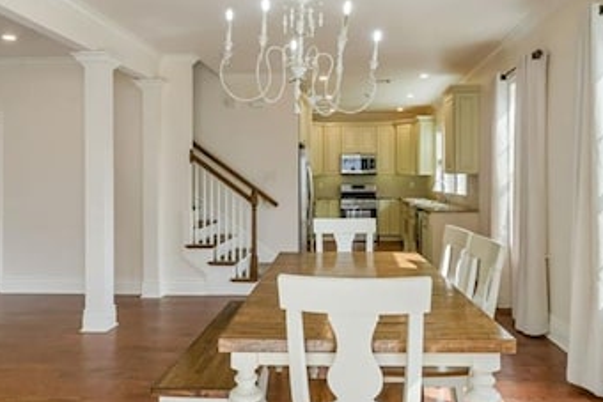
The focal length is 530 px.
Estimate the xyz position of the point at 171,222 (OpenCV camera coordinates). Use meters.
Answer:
(-1.43, 0.23, 5.98)

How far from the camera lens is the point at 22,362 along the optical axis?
12.7 feet

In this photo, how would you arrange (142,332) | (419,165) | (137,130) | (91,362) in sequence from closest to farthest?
1. (91,362)
2. (142,332)
3. (137,130)
4. (419,165)

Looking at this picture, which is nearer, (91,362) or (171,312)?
(91,362)

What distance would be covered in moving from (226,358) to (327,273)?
2.53 feet

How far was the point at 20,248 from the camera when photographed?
627cm

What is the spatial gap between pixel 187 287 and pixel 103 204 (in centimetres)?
170

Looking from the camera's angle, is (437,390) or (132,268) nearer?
(437,390)

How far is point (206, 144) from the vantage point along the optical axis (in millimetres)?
6592

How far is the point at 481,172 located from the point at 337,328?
4.77 meters

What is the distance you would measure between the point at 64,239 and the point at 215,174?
1899 millimetres

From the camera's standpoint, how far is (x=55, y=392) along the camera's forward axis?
331 centimetres

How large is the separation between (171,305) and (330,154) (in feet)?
18.2

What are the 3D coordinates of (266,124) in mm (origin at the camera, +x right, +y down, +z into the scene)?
(-407, -932, 6465)

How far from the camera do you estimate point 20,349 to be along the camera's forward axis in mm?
4164

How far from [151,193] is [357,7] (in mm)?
3092

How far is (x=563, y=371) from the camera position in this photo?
3.44m

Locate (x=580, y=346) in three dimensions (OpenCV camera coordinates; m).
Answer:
(1.69, 0.87, 3.11)

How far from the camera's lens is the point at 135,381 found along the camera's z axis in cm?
345

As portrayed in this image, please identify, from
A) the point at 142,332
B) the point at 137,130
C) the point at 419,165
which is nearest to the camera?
the point at 142,332

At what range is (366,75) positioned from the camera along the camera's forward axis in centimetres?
649

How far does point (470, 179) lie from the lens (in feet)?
21.4

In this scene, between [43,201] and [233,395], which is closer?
[233,395]
